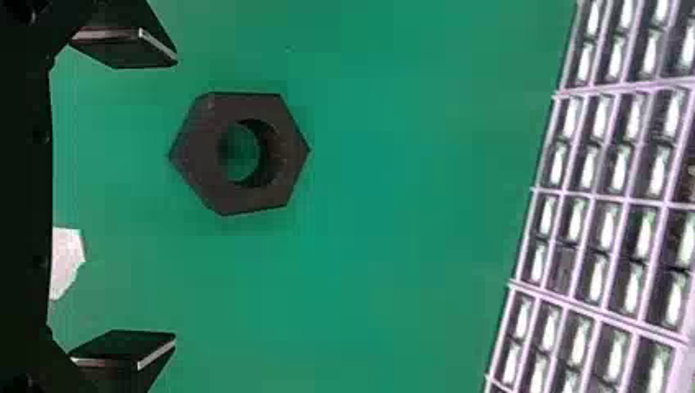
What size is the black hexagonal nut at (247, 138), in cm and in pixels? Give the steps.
Physical span ≈ 9.2 cm
Endpoints: (213, 209), (269, 94)
Span in the image = √((269 − 213)² + (209 − 94)²) = 128 px
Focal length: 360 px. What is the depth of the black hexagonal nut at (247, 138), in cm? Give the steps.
Distance = focal length × physical span / span in the image = 360 × 9.2 / 128 = 25.9 cm
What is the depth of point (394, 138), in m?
0.402
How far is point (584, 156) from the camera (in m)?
0.546
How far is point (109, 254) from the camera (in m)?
0.255
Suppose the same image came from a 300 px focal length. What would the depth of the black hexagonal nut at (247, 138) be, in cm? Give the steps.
Distance = focal length × physical span / span in the image = 300 × 9.2 / 128 = 21.6 cm
